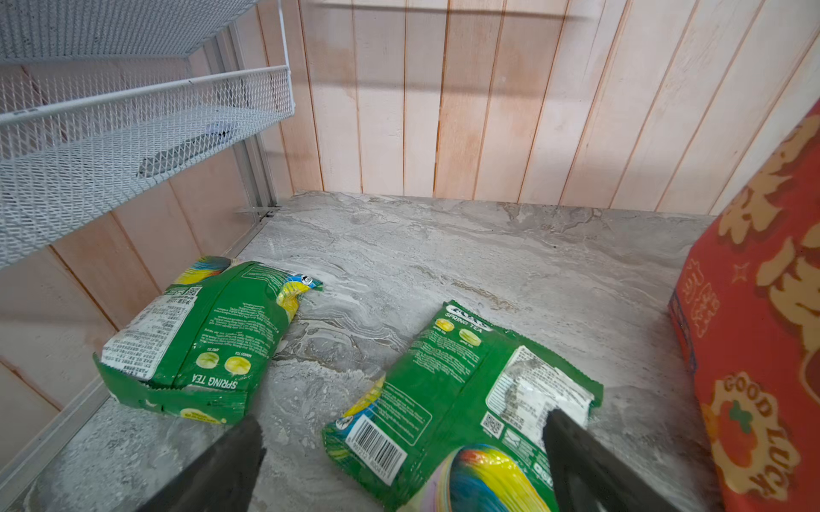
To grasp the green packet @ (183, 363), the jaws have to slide left.
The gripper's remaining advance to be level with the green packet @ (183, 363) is nine centimetres.
